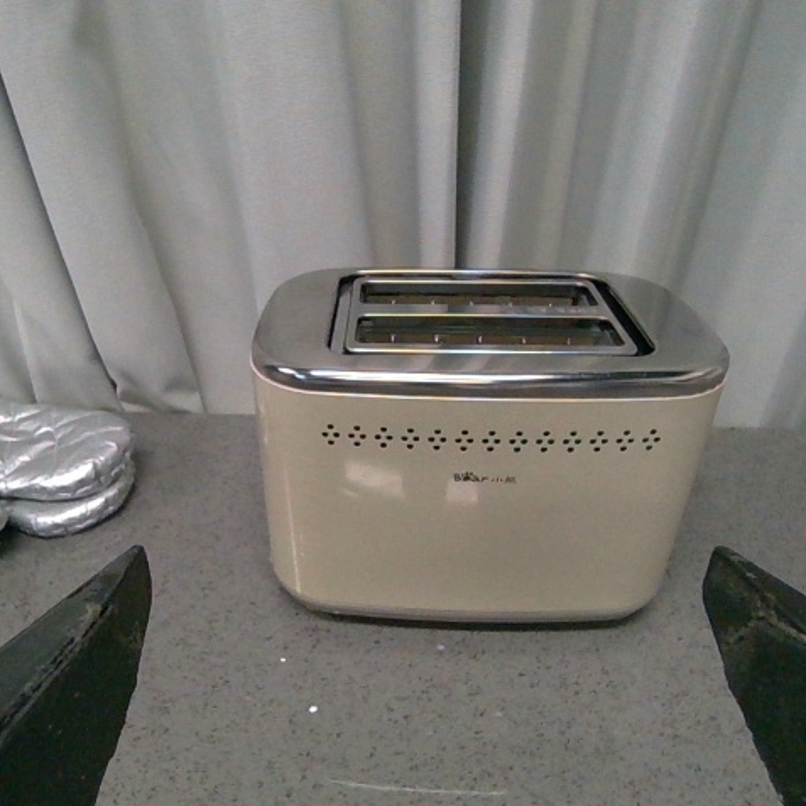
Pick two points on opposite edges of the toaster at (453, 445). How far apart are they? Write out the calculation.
Real size ≈ 23.1 cm
Endpoints: (261, 442), (702, 449)
Size in pixels = √((702 - 261)² + (449 - 442)²) = 441 px
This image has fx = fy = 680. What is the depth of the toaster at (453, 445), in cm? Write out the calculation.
Depth = focal length × real size / size in pixels = 680 × 23.1 / 441 = 35.6 cm
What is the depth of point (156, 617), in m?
0.427
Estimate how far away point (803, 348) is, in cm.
58.2
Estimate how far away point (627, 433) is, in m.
0.338
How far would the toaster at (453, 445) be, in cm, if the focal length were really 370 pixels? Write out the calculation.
Depth = focal length × real size / size in pixels = 370 × 23.1 / 441 = 19.4 cm
